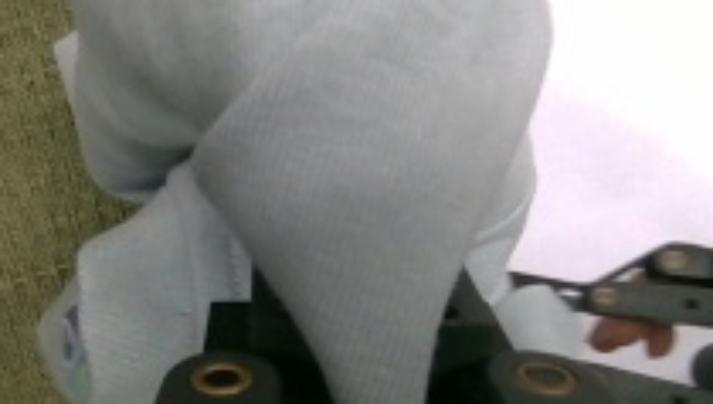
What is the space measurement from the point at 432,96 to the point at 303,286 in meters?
0.03

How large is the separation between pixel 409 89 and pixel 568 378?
34 millimetres

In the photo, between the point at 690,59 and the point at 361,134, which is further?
the point at 690,59

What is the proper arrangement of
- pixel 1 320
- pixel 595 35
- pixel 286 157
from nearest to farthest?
pixel 286 157
pixel 1 320
pixel 595 35

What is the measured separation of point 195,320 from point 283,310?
0.146ft

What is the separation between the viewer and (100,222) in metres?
0.38

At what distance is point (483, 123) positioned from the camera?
8.5 centimetres

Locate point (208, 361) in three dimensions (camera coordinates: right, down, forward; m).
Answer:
(-0.016, 0.017, 0.077)

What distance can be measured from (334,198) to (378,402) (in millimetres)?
23

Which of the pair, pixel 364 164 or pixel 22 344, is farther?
pixel 22 344

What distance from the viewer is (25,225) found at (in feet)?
1.23

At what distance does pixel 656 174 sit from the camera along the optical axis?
0.43 meters

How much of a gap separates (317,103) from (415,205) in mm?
15

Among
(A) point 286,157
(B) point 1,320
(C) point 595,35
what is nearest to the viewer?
(A) point 286,157

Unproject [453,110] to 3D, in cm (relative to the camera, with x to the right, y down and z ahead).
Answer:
(1.0, -1.0, 8.2)

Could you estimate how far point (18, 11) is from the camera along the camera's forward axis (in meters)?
0.38

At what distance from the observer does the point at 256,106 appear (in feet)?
0.26

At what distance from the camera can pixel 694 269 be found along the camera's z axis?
0.24 m

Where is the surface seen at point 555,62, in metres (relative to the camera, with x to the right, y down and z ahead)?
(0.107, -0.076, 0.424)

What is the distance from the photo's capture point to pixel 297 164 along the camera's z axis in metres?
0.08

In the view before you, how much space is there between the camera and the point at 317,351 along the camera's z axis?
0.08 meters

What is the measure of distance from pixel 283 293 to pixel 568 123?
0.37 meters

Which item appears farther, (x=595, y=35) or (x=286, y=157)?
(x=595, y=35)
